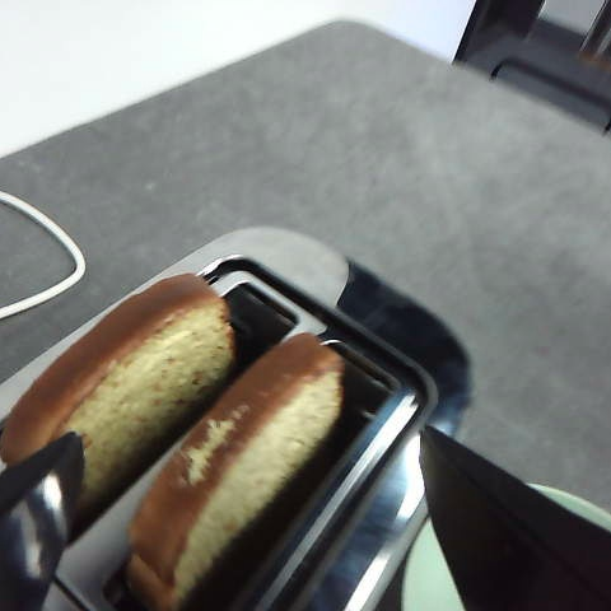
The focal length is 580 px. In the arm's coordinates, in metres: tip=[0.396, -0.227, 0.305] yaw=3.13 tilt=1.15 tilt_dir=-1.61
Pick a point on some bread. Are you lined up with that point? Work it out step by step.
Bread: pixel (266, 425)
Spot straight below the gripper: (237, 604)
Error right in the picture ≈ 0.007 m
Error up in the picture ≈ 0.040 m
Picture right, in the arm's axes = (cos(yaw), sin(yaw)) = (cos(3.13), sin(3.13)) = (-1.000, 0.012)
Picture up, in the arm's axes = (-sin(yaw), cos(yaw)) = (-0.012, -1.000)
Move = error right * picture right + error up * picture up = 0.007 * (-1.000, 0.012) + 0.040 * (-0.012, -1.000) = (-0.007, -0.040) m
Goal = tip + move = (0.396, -0.227) + (-0.007, -0.040) = (0.389, -0.267) m
Distance to move = sqrt((-0.007)^2 + (-0.040)^2) = 0.041 m
Lined up (within 0.02 m)? 0.041 >= 0.02, so no
